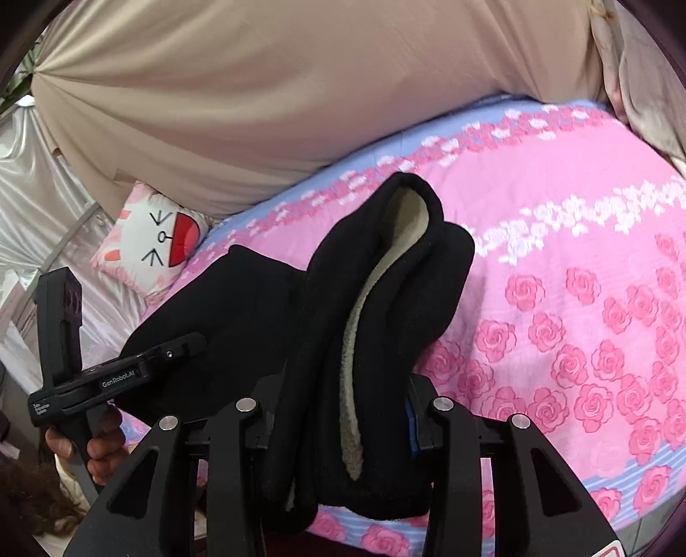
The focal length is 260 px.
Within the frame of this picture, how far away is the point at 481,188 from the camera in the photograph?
0.288m

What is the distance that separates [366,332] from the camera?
0.279ft

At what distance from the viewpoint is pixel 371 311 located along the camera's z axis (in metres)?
0.090

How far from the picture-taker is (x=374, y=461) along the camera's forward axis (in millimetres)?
61

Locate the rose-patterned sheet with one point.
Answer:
(579,321)

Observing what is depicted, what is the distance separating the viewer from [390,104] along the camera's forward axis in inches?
17.74

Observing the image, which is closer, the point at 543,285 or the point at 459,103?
the point at 543,285

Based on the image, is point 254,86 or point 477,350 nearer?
point 477,350

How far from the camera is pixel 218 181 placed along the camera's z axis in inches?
25.29

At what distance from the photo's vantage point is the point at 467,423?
0.211 feet

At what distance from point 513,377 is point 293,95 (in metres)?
0.569

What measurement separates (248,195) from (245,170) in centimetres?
9.4

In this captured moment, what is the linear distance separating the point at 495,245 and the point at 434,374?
140 millimetres

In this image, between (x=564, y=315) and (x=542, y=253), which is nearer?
(x=564, y=315)

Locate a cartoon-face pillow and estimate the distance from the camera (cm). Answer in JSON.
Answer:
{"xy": [159, 240], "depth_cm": 69.6}

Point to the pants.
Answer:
(275, 309)

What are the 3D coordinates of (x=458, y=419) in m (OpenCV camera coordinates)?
(0.034, 0.040, 0.067)

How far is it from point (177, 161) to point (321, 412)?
0.767m

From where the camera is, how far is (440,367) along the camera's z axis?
189 millimetres

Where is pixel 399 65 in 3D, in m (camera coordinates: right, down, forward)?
(0.104, -0.422, 0.365)
